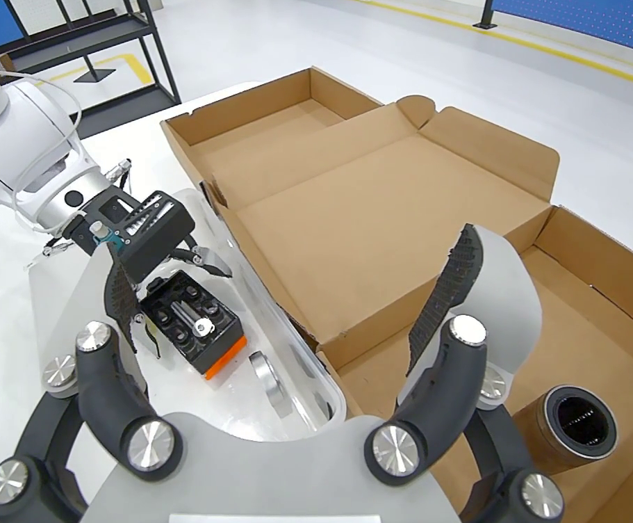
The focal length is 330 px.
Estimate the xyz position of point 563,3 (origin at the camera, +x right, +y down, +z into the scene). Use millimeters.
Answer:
(1635, -1673, 2042)

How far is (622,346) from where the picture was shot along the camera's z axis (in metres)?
0.348

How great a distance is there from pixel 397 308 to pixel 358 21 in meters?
3.482

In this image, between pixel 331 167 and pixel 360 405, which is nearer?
pixel 360 405

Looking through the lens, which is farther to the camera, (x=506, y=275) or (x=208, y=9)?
(x=208, y=9)

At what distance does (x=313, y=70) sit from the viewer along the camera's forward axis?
24.98 inches

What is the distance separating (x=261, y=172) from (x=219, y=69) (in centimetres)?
253.0

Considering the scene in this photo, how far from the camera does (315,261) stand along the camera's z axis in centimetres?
35.8

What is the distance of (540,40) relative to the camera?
2.339 meters

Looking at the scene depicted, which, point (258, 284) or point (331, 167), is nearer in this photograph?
point (258, 284)

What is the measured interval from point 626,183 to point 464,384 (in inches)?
76.52

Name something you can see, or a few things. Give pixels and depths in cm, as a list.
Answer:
- dark cylinder (574, 420): 26.5 cm

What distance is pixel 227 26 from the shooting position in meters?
3.104

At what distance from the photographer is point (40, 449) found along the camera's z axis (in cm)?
6.8

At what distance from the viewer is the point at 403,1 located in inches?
115.48

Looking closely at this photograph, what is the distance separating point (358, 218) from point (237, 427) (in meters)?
0.249

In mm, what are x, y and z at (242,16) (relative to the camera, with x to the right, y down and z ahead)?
(-833, -2615, 3273)

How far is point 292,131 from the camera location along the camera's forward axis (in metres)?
0.618
